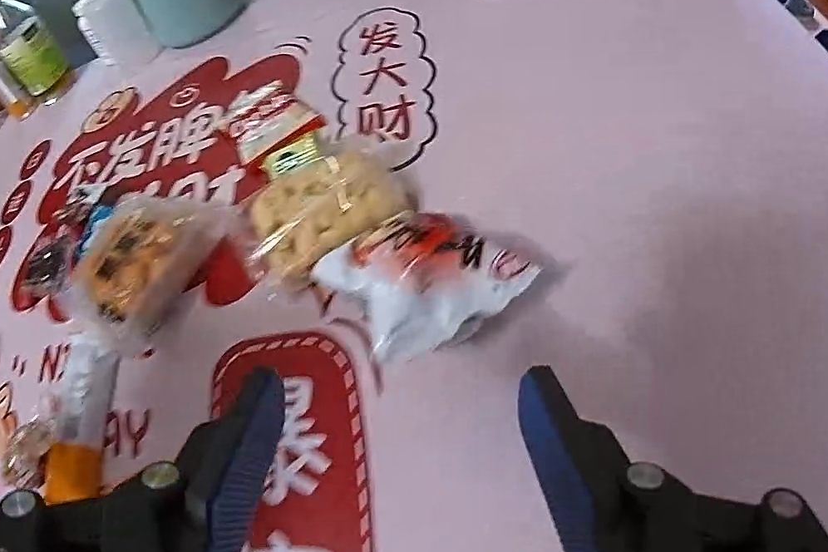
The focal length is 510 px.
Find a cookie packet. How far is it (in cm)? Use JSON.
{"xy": [424, 276], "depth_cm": 22.1}
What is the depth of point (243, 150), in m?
0.371
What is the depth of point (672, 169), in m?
0.289
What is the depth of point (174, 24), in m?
0.501
